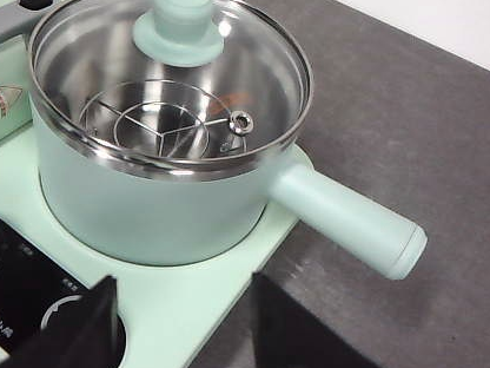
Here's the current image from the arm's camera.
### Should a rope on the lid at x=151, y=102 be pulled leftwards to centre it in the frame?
no

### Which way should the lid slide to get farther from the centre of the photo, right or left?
left

